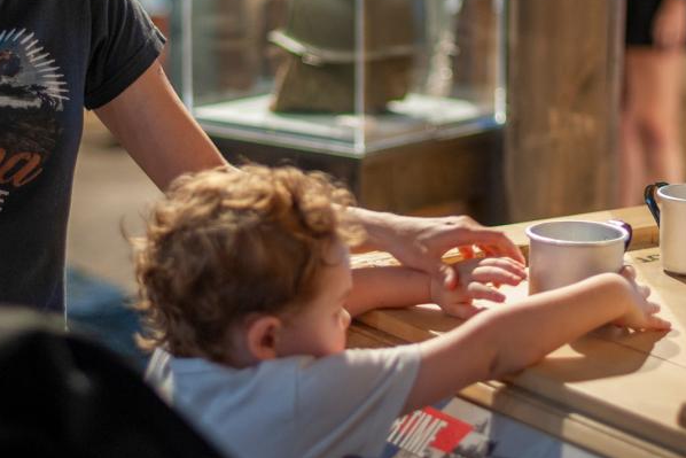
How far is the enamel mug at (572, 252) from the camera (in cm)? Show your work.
Edges: (526, 236), (631, 236)
Physical span ≈ 11.9 cm
Span in the image = 631 - 526 = 105 px
Focal length ≈ 1460 px
Depth = focal length * physical span / span in the image = 1460 * 11.9 / 105 = 165.5 cm
